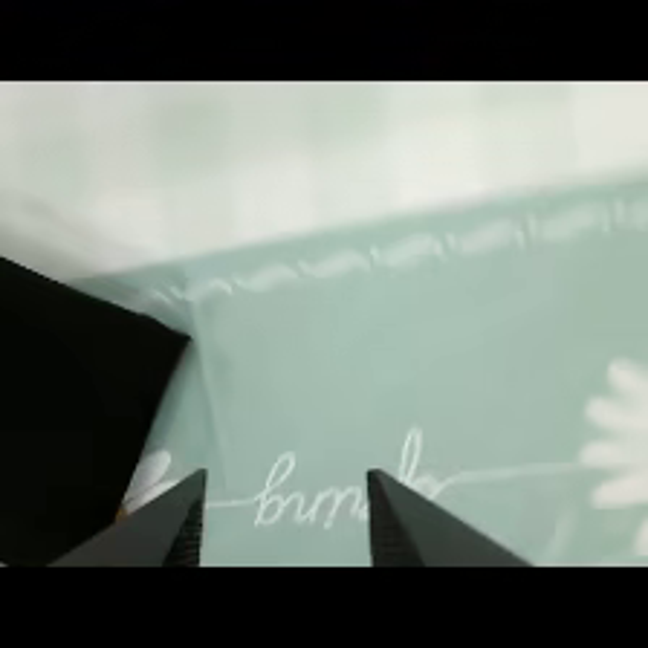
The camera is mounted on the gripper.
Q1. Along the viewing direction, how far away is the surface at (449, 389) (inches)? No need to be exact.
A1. 13 inches

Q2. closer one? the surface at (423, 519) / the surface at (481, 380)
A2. the surface at (423, 519)

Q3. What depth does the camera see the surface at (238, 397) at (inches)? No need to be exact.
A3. 14 inches

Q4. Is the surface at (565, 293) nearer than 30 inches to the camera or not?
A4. yes

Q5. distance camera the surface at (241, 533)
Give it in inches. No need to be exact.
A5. 14 inches

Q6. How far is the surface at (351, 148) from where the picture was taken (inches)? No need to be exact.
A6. 13 inches

